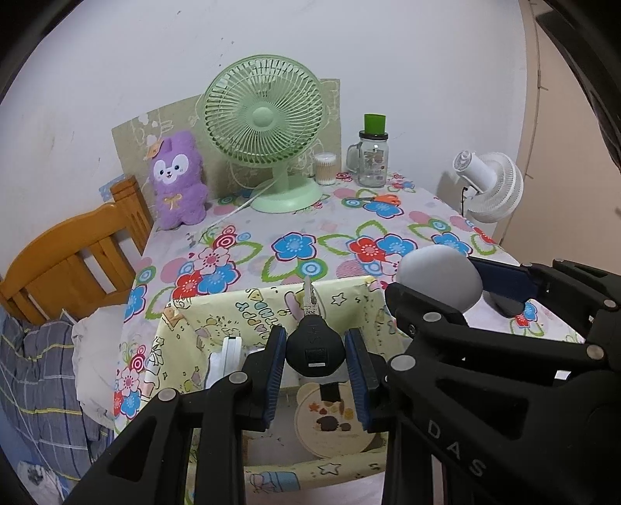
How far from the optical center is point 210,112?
1.023 ft

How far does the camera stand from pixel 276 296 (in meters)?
0.205

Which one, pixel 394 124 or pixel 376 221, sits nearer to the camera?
pixel 376 221

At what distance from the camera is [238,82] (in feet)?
0.917

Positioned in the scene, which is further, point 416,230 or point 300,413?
point 416,230

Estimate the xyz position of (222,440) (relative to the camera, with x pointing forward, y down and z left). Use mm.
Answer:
(46, 43, 23)

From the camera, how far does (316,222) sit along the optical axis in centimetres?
46.1

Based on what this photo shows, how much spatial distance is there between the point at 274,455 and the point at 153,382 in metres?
0.126

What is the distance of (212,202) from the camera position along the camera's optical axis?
1.874 ft

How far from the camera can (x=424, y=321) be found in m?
0.080

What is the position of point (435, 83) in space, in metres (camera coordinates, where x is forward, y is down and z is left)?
(0.528, -0.625, -0.406)

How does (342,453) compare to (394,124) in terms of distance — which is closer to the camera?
(342,453)

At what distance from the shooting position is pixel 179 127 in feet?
1.405

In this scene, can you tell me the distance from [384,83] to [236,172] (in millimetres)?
501

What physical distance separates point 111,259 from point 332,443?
2.388 feet

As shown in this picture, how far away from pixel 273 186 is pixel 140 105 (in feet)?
1.350

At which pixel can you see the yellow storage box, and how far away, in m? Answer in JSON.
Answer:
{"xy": [217, 319], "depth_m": 0.210}

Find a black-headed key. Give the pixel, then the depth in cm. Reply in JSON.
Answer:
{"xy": [315, 346], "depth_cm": 11.9}

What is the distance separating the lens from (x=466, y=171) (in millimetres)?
627
